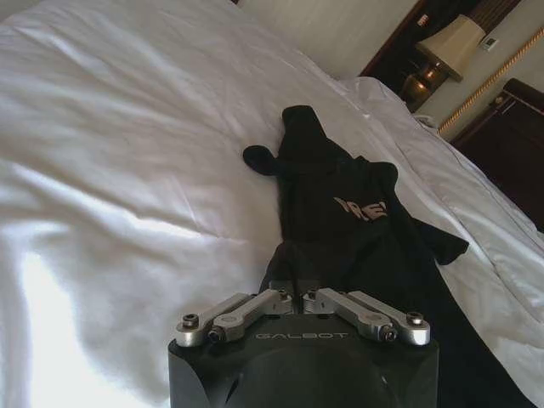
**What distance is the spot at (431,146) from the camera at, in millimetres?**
Roughly 1219mm.

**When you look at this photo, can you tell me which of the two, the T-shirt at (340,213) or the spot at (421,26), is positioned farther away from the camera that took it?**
The spot at (421,26).

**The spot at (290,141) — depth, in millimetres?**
Roughly 575mm.

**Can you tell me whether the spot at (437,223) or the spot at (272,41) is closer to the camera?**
The spot at (437,223).

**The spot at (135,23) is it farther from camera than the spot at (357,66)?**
No.

